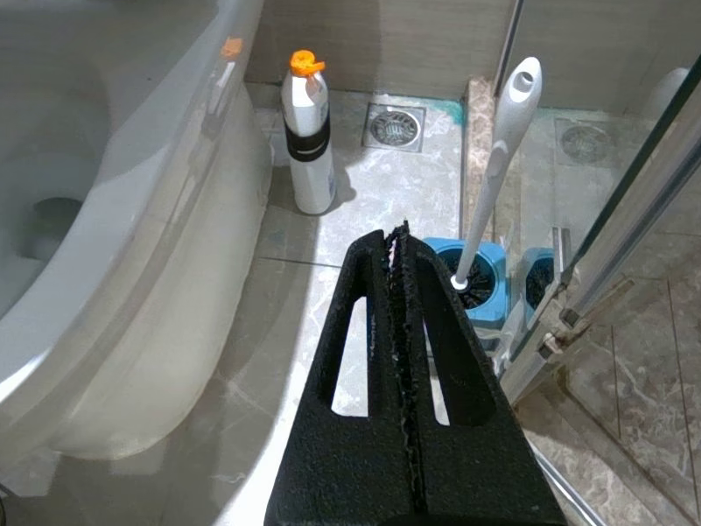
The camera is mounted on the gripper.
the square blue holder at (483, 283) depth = 23.8 in.
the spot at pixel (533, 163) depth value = 20.6 in.
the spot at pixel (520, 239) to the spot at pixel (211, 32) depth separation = 3.7 in.
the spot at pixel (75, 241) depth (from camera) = 14.5 in.
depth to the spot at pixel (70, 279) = 13.8 in.
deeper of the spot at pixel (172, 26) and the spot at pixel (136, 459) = The spot at pixel (136, 459).
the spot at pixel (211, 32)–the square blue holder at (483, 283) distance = 14.1 in.
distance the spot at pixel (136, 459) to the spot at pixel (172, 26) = 19.9 in.
